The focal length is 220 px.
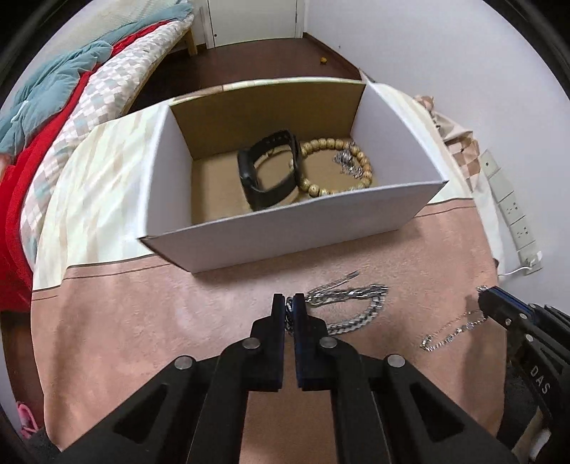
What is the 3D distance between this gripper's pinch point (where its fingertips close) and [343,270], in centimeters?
5.2

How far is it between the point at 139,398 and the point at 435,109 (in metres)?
1.071

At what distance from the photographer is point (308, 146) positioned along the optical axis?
0.193 m

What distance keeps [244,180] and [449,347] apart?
21.4 centimetres

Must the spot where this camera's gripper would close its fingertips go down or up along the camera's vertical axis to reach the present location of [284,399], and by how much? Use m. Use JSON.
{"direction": "down", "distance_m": 0.072}

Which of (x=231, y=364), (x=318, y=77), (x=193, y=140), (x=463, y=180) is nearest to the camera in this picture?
(x=231, y=364)

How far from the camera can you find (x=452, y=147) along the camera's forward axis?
500 millimetres

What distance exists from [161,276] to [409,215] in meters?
0.197

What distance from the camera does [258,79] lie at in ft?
3.380

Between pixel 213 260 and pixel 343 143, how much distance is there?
165 millimetres

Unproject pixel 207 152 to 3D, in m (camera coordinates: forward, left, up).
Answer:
(0.188, 0.076, 0.086)

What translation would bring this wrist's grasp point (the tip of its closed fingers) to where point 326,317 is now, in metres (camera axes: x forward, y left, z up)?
(0.014, -0.028, -0.018)

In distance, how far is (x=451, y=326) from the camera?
0.139 meters

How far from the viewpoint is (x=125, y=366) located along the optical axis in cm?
11.9

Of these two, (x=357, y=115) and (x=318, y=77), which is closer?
(x=357, y=115)

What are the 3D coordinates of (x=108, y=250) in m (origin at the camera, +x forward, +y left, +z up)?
(0.151, 0.163, -0.008)

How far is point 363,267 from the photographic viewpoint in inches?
6.23

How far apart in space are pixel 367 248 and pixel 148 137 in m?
0.271

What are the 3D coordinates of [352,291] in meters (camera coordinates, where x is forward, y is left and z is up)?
(0.151, -0.048, -0.036)

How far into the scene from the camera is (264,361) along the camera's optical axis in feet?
0.238

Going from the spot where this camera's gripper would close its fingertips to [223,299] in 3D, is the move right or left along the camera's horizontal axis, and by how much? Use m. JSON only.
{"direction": "left", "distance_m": 0.044}

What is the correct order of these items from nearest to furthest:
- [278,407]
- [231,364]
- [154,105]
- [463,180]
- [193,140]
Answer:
[231,364]
[278,407]
[193,140]
[463,180]
[154,105]

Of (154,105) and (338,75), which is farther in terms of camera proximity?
(338,75)

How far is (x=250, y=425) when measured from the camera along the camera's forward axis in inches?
4.41

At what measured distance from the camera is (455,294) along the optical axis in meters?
0.149

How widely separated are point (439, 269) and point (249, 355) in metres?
0.174
